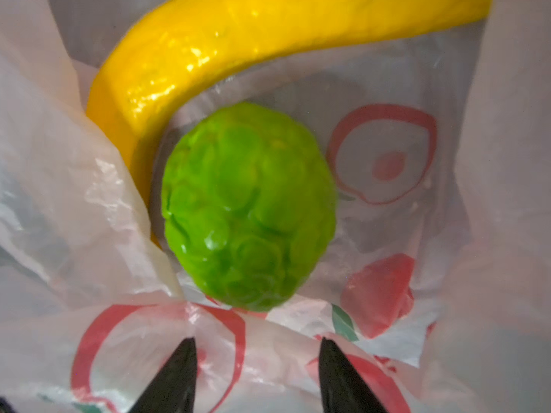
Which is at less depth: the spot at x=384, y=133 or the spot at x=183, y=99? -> Looks like the spot at x=183, y=99.
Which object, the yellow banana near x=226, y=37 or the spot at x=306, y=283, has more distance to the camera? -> The spot at x=306, y=283 lies farther out.
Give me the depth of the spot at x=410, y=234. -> The spot at x=410, y=234 sits about 136 millimetres away.
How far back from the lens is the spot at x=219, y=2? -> About 77 millimetres from the camera.
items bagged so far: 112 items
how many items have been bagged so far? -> 112 items have been bagged so far.
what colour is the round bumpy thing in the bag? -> bright green
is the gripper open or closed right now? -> the gripper is open, with a gap between its two fingers.
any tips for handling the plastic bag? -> go gently so it doesn't snag or tear
